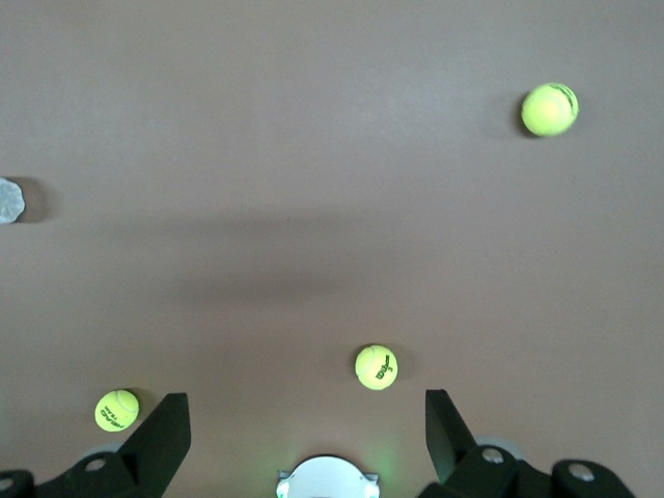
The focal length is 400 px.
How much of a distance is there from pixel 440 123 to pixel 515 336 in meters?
0.366

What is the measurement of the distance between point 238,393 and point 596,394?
24.43 inches

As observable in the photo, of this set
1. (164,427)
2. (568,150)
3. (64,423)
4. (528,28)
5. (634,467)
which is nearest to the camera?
(164,427)

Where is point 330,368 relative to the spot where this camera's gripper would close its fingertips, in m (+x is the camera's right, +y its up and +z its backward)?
(0.004, -0.145, -0.532)

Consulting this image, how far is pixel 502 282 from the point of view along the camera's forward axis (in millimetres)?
640

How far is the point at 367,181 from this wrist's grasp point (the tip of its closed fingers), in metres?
0.484

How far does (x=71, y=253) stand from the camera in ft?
2.209

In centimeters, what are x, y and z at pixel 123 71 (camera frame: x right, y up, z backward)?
(-31.5, 26.9, -59.6)

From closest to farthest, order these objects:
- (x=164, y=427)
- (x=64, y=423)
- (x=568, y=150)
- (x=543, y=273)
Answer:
(x=164, y=427), (x=568, y=150), (x=543, y=273), (x=64, y=423)

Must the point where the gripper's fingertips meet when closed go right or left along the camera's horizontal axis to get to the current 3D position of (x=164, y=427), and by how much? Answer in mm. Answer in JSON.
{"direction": "left", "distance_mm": 44}

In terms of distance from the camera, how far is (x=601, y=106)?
568mm

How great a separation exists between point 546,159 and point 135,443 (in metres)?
0.633

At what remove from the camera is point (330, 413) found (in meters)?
0.718

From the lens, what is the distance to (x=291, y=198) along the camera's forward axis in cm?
62.8

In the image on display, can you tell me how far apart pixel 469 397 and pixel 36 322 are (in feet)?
2.545

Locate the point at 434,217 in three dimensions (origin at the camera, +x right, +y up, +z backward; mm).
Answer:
(154, 52, -622)

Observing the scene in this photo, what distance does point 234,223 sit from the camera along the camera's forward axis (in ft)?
2.111

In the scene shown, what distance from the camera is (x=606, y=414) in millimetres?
685

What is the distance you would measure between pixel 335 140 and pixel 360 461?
1.881 feet

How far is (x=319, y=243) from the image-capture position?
2.108 feet

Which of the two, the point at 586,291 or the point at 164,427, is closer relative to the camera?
the point at 164,427

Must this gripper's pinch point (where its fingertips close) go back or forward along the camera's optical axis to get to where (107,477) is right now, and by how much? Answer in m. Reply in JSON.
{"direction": "back", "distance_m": 0.066}

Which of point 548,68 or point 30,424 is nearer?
point 548,68

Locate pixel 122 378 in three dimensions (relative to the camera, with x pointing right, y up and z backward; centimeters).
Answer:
(-38.5, -23.3, -72.6)

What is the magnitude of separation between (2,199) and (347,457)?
71.5cm

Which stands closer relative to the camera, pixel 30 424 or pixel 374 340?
pixel 374 340

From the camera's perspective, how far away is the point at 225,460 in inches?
29.77
